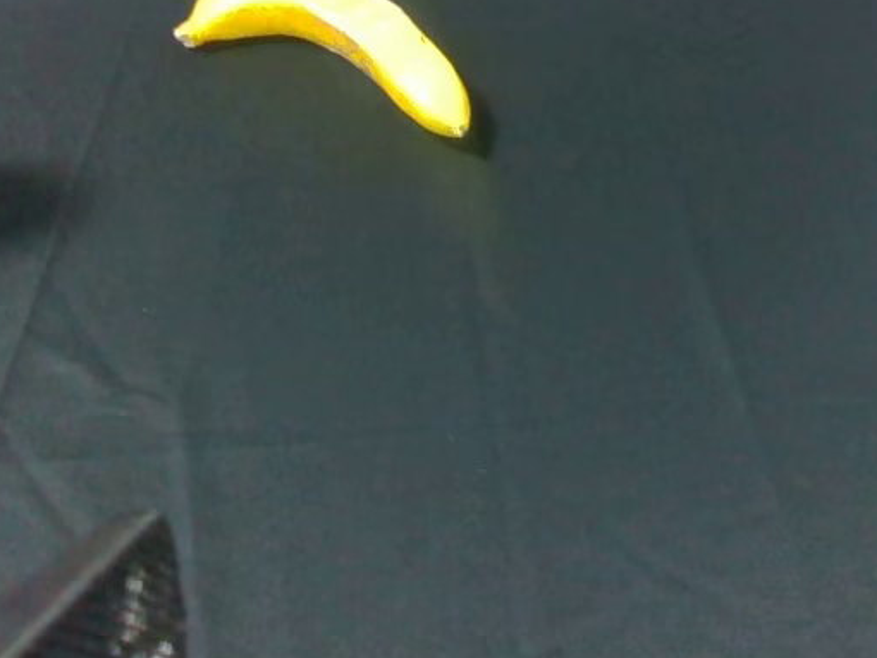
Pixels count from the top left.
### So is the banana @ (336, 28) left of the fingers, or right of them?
left

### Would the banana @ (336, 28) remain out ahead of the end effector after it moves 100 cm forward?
no

